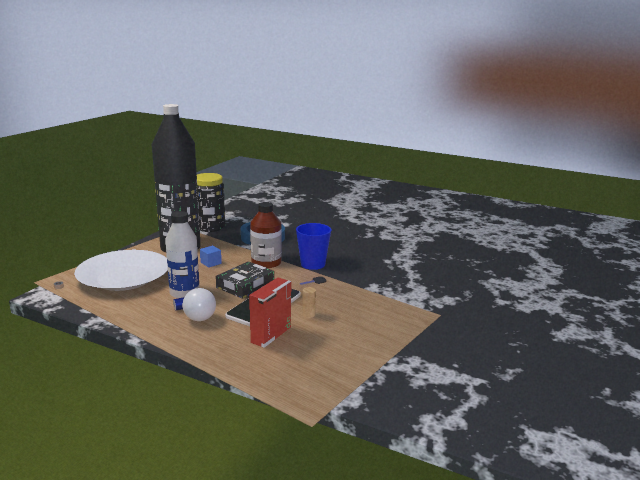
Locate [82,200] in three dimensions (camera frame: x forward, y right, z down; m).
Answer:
(4.080, -1.604, -0.267)

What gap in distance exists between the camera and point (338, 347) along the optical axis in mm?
977

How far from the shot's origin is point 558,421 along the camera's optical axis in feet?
2.692

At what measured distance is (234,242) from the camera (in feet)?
4.515

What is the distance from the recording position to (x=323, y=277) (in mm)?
1209

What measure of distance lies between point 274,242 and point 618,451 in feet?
2.344

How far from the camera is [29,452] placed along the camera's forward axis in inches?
73.60

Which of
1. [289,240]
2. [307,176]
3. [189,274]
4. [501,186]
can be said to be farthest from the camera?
[501,186]

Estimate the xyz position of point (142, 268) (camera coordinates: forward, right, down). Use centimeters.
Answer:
(122.6, -36.0, 5.8)

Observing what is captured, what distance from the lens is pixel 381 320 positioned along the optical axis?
3.481 ft

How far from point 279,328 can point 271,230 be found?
0.916ft

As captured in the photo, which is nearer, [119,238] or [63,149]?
[119,238]

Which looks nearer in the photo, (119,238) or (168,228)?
(168,228)

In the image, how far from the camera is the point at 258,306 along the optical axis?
37.29 inches

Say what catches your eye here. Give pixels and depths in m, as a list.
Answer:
- cup [313, 244]: 1.221 m
- box [244, 279]: 1.139 m

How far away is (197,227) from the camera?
4.317 ft

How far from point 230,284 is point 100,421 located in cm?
116.6

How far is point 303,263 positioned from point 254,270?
0.122 m
